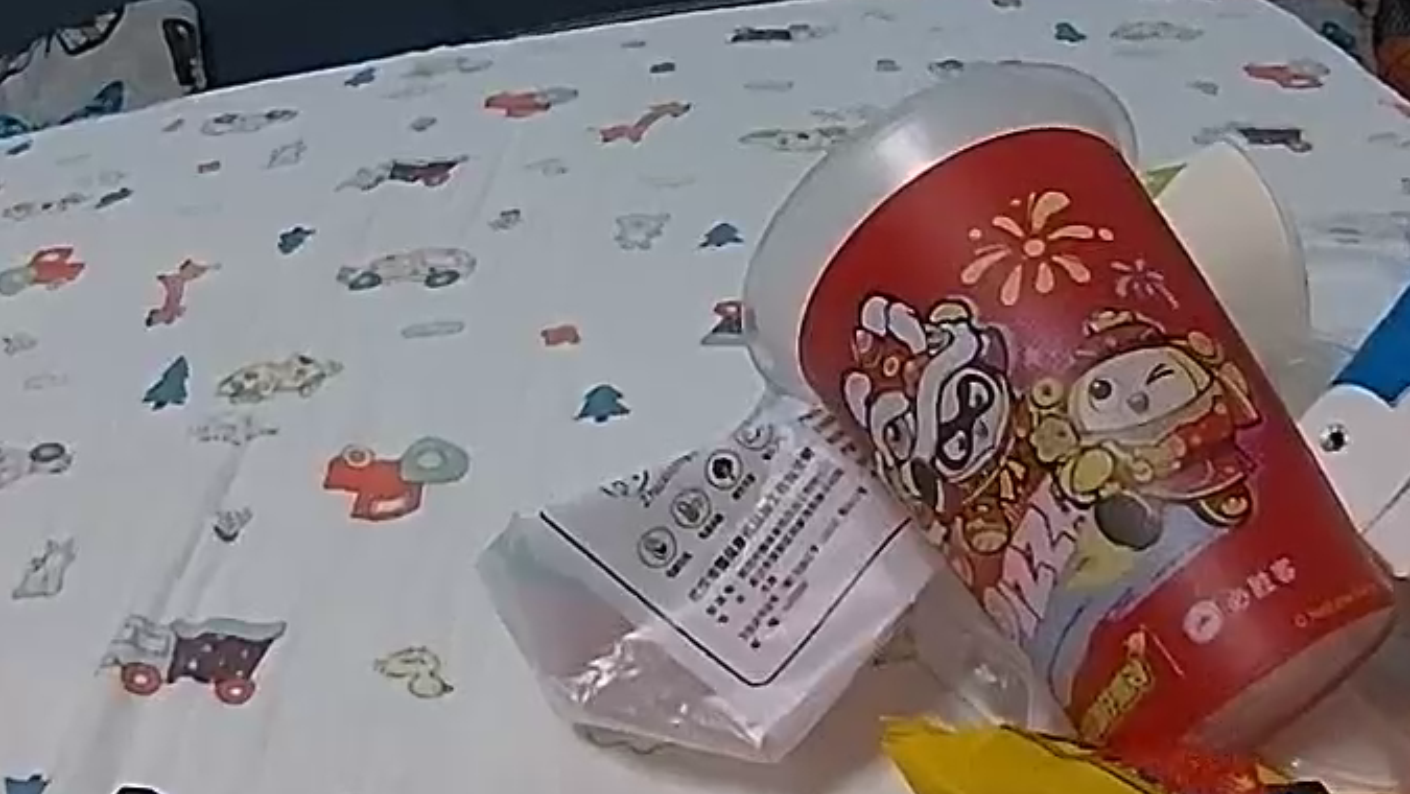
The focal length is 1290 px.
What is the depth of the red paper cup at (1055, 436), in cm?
22.3
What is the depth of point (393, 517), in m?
0.361
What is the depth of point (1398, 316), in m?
0.219
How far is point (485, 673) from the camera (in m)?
0.309
